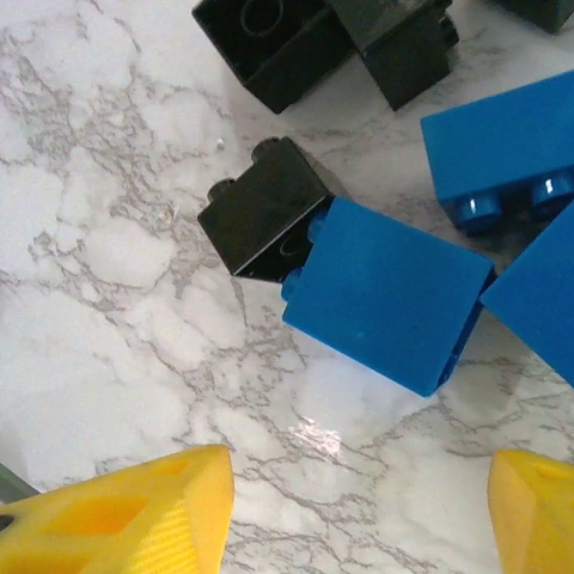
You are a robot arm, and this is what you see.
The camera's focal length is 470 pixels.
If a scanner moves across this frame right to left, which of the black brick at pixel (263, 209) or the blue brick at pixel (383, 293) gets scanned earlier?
The blue brick.
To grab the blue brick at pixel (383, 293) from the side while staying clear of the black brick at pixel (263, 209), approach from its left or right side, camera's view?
Right.
